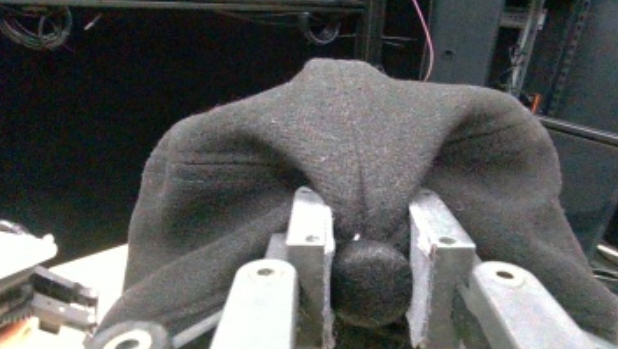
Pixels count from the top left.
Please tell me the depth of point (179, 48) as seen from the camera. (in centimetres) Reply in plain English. The depth of point (179, 48) is 116.3cm.
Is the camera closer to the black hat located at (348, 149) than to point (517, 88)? Yes
